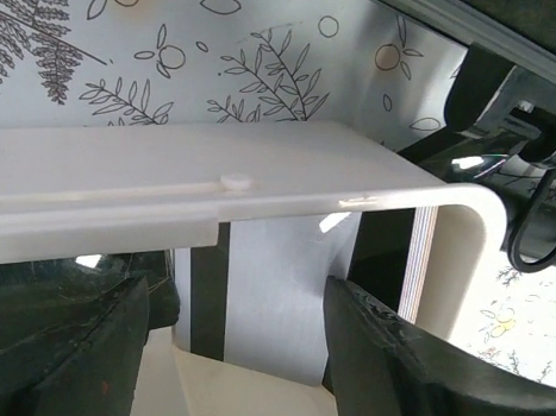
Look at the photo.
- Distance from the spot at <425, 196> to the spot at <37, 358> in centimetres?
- Roughly 8.2 cm
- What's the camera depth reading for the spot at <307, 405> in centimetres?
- Roughly 16.7 cm
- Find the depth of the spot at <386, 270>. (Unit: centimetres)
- Roughly 13.3 cm
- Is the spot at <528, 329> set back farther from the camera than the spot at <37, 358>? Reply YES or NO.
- YES
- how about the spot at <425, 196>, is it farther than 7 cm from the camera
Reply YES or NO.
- YES
